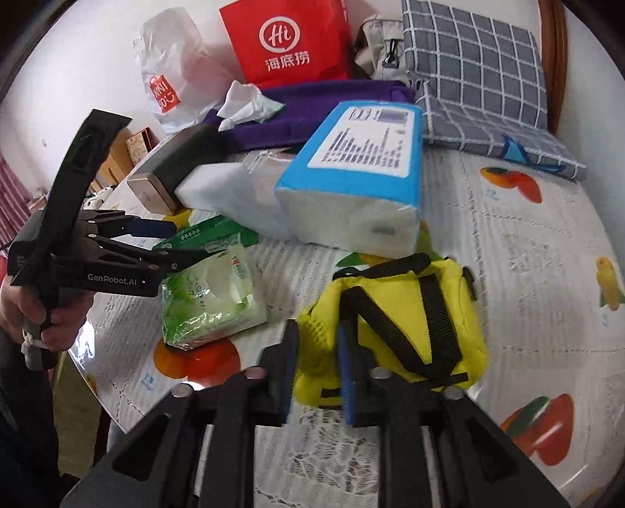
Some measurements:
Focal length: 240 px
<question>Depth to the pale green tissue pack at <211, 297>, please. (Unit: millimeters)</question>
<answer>138 millimeters</answer>
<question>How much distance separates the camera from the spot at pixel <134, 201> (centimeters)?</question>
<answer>31.6 centimeters</answer>
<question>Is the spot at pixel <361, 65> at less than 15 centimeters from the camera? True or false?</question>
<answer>false</answer>
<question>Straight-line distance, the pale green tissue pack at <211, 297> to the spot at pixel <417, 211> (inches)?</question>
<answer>5.2 inches</answer>
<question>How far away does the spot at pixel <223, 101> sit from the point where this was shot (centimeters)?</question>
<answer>41.9 centimeters</answer>
